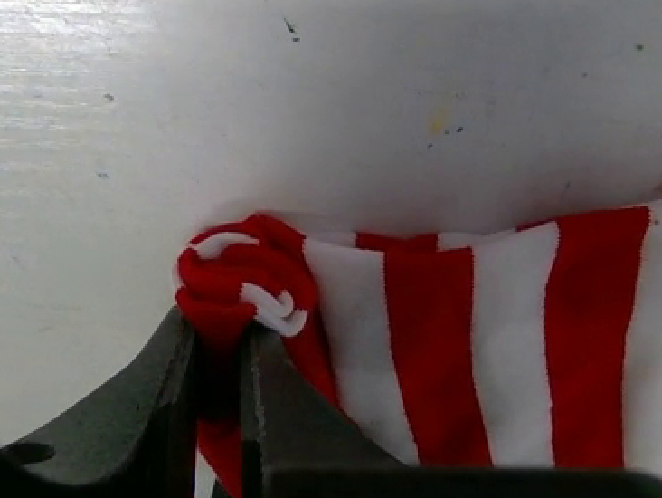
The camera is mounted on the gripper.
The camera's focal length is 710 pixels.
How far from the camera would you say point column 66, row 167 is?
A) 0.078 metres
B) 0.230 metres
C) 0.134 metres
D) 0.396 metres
C)
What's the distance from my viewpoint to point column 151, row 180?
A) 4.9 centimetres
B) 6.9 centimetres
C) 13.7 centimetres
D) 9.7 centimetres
C)
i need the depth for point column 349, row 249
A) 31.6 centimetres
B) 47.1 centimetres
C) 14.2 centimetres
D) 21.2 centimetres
C)
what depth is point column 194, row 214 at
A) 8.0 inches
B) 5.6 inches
B)
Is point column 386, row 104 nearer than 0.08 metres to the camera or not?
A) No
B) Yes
A)
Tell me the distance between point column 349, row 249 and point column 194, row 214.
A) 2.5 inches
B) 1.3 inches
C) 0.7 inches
B)
